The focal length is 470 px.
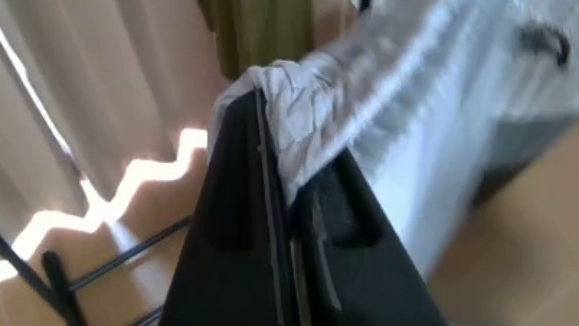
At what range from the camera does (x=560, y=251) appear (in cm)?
111.5

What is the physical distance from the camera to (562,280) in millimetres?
1076

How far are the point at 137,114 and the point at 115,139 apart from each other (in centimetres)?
7.0

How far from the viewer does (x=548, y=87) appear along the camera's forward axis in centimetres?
86.0

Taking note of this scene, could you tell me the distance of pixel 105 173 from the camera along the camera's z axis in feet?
3.214

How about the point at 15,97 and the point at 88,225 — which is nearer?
the point at 15,97

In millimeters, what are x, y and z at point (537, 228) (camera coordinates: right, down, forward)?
(560, 146, 1147)

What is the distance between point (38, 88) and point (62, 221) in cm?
36.2

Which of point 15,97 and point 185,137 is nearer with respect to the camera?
point 15,97

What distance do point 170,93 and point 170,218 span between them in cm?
30.8

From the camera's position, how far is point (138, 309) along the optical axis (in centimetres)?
95.7

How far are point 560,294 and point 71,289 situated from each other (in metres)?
1.017

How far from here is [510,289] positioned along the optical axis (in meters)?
1.061

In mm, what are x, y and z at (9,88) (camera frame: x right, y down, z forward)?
(-452, -119, 707)

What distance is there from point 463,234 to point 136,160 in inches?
29.76

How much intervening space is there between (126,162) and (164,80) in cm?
21.6

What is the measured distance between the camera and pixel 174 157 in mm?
1101

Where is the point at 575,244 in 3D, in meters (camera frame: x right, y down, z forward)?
(0.627, 0.177, 1.126)

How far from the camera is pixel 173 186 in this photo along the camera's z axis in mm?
1134

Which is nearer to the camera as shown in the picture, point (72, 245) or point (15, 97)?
point (15, 97)

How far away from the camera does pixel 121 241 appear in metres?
1.045
